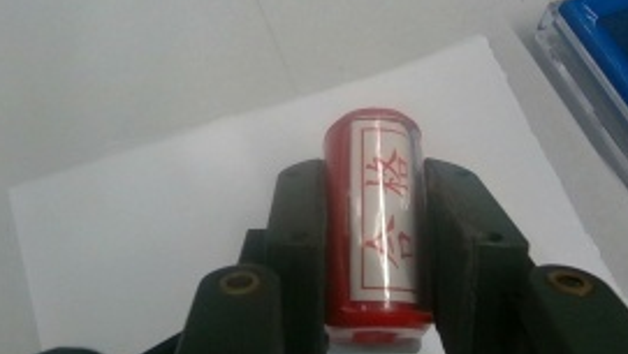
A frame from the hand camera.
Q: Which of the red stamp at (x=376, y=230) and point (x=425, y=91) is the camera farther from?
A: point (x=425, y=91)
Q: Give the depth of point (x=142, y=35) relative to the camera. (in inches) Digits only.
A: 6
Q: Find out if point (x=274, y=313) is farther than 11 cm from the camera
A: no
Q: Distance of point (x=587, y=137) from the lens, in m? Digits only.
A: 0.15
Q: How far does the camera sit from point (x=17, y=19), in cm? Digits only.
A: 17
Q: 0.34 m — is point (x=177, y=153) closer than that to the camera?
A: yes
